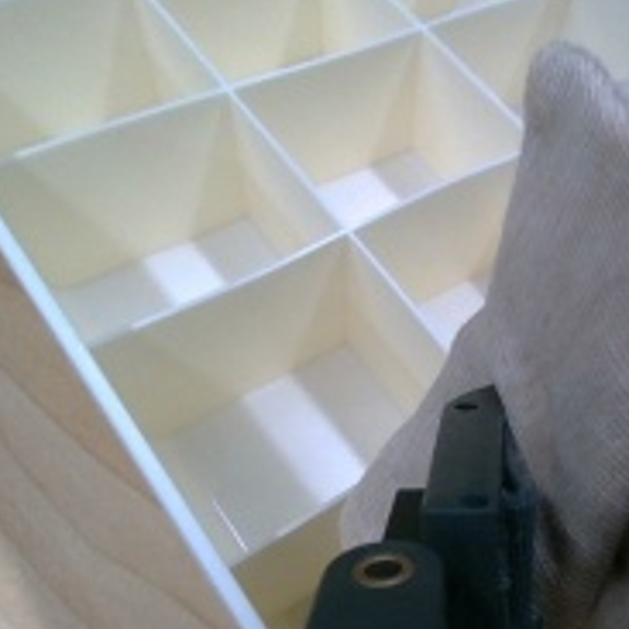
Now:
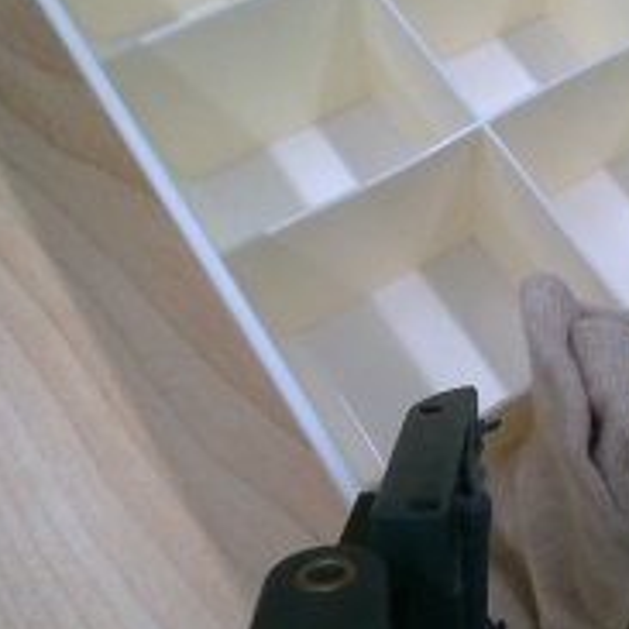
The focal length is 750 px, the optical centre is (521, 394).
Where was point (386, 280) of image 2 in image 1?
[257, 382]
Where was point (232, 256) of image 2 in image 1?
[99, 349]
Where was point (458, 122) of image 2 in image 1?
[326, 230]
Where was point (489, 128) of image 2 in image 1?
[355, 236]
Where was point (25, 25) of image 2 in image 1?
out of view
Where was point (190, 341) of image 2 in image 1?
[55, 447]
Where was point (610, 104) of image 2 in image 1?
[469, 219]
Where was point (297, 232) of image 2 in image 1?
[170, 329]
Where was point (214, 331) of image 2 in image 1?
[81, 436]
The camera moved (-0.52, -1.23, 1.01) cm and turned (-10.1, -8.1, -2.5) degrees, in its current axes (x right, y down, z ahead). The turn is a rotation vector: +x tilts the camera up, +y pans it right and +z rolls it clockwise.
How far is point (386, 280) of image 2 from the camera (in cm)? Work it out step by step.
Same point in image 1: (257, 382)
Lens distortion: small
Without the rotation = (257, 382) rotated by (10.1, 8.1, 2.5) degrees = (371, 242)
Disparity in y = 242 - 280 = -38 px
Pixels from centre = 242 - 394 = -152 px
Depth = (focal length * move down - pixels from centre * move ahead) / disparity = (750 * (-1.23) - (-152) * 1.01) / (-38) = (-922.5 - (-153.52)) / (-38) = -768.98 / (-38) = 20.2 cm
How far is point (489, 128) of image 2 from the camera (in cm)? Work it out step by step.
Same point in image 1: (355, 236)
Lens distortion: small
Without the rotation = (355, 236) rotated by (10.1, 8.1, 2.5) degrees = (468, 91)
Disparity in y = 91 - 128 = -37 px
Pixels from centre = 91 - 394 = -303 px
Depth = (focal length * move down - pixels from centre * move ahead) / disparity = (750 * (-1.23) - (-303) * 1.01) / (-37) = (-922.5 - (-306.03)) / (-37) = -616.47 / (-37) = 16.7 cm
